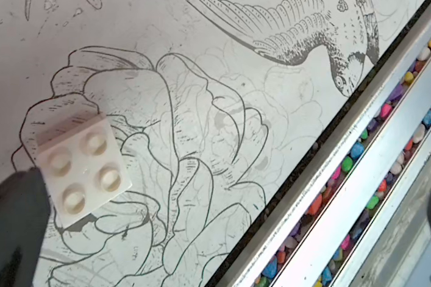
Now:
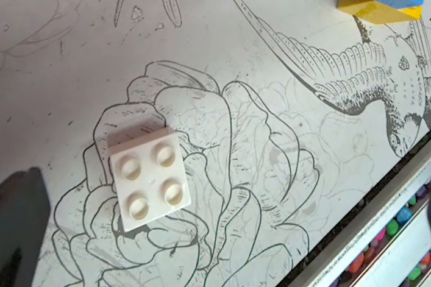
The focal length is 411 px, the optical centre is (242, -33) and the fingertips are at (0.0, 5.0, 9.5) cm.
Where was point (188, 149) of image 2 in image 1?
[127, 131]
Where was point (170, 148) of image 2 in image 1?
[102, 136]
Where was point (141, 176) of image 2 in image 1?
[72, 169]
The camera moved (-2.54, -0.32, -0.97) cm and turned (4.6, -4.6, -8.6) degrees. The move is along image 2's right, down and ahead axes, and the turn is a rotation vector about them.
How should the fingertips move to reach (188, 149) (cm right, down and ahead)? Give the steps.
Match in image 1: (127, 131)
Lens distortion: small
With the camera's turn undone = (127, 131) rotated by (-4.6, 4.6, 8.6) degrees = (133, 149)
Parallax in x = 133 - 188 = -55 px
Pixels from centre = 133 - 242 = -109 px
Depth = (focal length · move right - pixels from centre · move ahead) / parallax = (411 · (-2.54) - (-109) · (-0.97)) / (-55) = (-1043.94 - 105.73) / (-55) = -1149.67 / (-55) = 20.9 cm
Right of the camera ≈ -2.7 cm
Down from the camera ≈ 8.7 cm
Offset = (right, down, depth) - fingertips = (-2.7, 8.7, 20.9) - (0.0, 5.0, 9.5) = (-2.7, 3.7, 11.4) cm
Between the fingers? no
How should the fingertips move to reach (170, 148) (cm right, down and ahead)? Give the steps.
Match in image 1: (102, 136)
Lens distortion: small
With the camera's turn undone = (102, 136) rotated by (-4.6, 4.6, 8.6) degrees = (108, 150)
Parallax in x = 108 - 170 = -62 px
Pixels from centre = 108 - 242 = -134 px
Depth = (focal length · move right - pixels from centre · move ahead) / parallax = (411 · (-2.54) - (-134) · (-0.97)) / (-62) = (-1043.94 - 129.98) / (-62) = -1173.92 / (-62) = 18.9 cm
Right of the camera ≈ -3.3 cm
Down from the camera ≈ 7.8 cm
Offset = (right, down, depth) - fingertips = (-3.3, 7.8, 18.9) - (0.0, 5.0, 9.5) = (-3.3, 2.8, 9.4) cm
Between the fingers? no
